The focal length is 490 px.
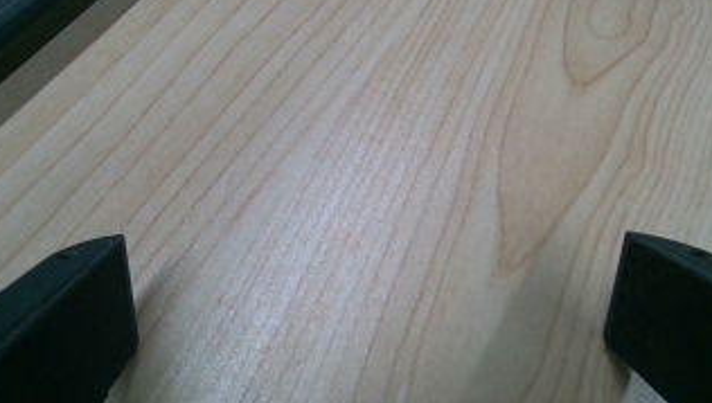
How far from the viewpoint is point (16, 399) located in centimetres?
5.1

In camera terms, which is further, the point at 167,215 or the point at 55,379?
the point at 167,215

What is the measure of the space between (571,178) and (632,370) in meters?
0.05

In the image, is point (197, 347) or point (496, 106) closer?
point (197, 347)

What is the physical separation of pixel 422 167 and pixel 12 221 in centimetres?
9.4

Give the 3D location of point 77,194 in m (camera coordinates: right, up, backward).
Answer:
(-0.063, 0.002, -0.106)

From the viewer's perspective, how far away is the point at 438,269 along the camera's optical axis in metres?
0.11

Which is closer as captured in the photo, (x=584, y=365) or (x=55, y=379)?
(x=55, y=379)

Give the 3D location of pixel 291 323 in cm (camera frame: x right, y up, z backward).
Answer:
(-1.3, -2.5, -10.0)

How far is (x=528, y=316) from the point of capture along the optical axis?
0.11 m

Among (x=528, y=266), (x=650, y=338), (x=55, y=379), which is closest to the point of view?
(x=55, y=379)

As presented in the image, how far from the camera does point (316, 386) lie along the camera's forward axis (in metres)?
0.10

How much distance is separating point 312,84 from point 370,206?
4.0 centimetres

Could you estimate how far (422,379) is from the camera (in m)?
0.10

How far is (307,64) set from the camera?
138 millimetres

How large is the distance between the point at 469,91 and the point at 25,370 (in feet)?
0.39

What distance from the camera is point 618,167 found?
128 mm

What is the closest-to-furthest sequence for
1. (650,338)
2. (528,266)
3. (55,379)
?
(55,379) → (650,338) → (528,266)

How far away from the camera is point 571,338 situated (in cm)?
10.1

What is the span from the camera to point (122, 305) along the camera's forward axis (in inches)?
3.00

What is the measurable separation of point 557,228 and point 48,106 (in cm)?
13.2

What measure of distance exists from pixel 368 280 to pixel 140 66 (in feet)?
0.29

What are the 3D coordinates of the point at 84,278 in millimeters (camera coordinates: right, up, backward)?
(-38, -11, -66)
